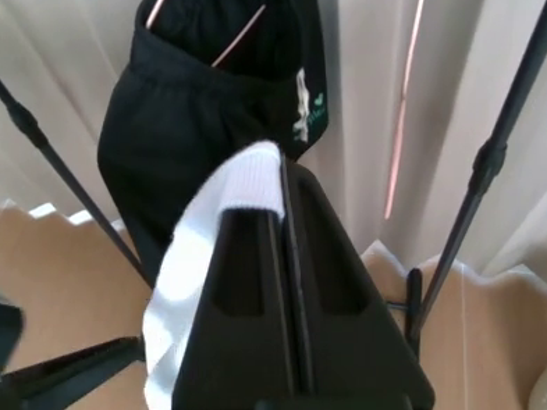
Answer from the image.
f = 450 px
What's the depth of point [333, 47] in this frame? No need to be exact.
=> 722 mm.
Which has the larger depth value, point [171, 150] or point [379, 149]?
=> Point [379, 149].
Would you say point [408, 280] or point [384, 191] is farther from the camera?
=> Point [408, 280].
